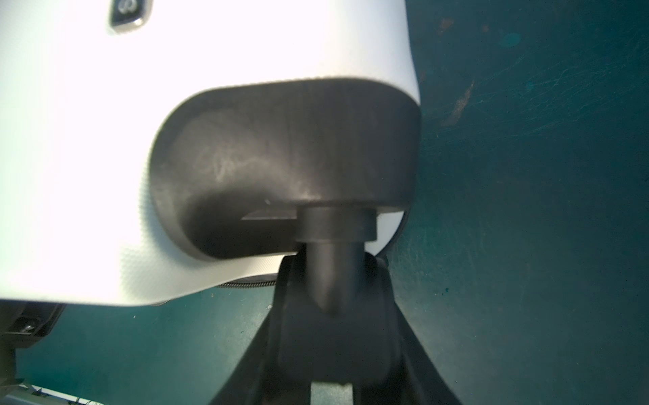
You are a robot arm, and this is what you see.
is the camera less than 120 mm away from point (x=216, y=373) no
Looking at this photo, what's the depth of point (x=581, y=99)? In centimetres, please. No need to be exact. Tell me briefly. From where the picture was taken, point (x=581, y=99) is about 22 cm away.
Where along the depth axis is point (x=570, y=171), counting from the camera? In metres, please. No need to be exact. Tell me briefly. Point (x=570, y=171) sits 0.21 m from the camera.
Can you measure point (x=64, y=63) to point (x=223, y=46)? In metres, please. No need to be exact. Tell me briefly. The direct distance between point (x=64, y=63) and point (x=223, y=46) works out to 0.06 m.
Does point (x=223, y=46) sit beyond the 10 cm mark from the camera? no
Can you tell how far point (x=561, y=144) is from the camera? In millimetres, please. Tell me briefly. The z-distance from the camera to point (x=561, y=144) is 217 mm.
